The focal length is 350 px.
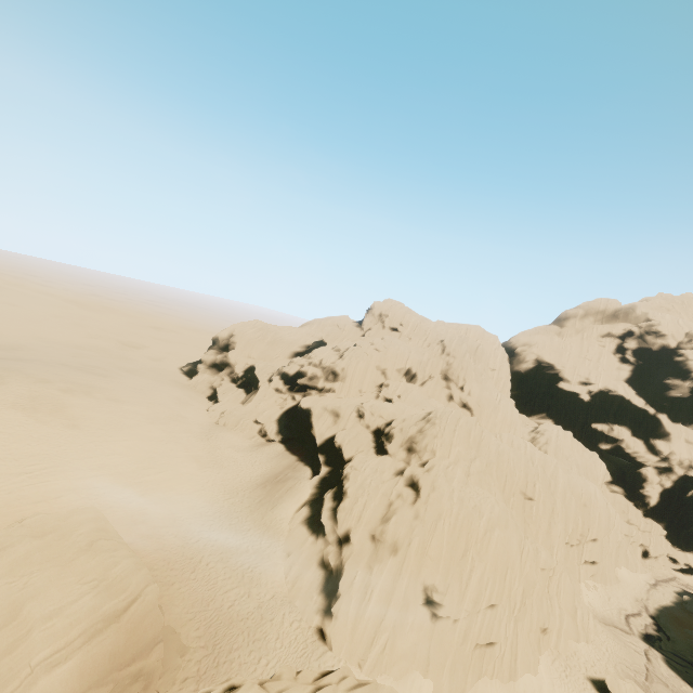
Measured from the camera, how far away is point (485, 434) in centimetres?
4116

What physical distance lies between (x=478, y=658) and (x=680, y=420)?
5432 cm

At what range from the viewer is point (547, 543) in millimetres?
35188

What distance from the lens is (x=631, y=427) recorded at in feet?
188

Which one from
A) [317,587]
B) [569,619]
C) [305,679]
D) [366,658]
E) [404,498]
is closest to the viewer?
[305,679]

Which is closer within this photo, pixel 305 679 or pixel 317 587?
pixel 305 679

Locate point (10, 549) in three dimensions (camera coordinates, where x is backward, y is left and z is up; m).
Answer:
(-15.97, 15.49, -9.36)

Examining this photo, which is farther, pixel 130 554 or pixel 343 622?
pixel 343 622

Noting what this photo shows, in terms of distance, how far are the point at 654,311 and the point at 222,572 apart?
87.6 meters

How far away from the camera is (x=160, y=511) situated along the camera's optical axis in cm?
2820

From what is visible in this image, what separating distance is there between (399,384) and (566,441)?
1165 inches

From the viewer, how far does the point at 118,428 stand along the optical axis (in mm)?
35719

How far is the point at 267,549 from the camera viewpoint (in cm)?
2794

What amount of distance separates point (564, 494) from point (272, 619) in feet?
117

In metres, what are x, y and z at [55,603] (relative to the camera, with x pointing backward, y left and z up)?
(-15.20, 12.76, -11.28)

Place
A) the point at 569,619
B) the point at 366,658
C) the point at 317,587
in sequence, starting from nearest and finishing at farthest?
the point at 366,658, the point at 317,587, the point at 569,619

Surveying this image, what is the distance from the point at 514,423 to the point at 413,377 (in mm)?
16324

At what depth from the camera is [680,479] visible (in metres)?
50.9

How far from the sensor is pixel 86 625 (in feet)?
50.3

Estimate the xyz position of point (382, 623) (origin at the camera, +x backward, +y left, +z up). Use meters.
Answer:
(-22.36, -2.34, -17.85)

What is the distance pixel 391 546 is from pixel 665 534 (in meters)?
52.6

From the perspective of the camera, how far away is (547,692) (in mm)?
25188

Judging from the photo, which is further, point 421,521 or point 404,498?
point 404,498
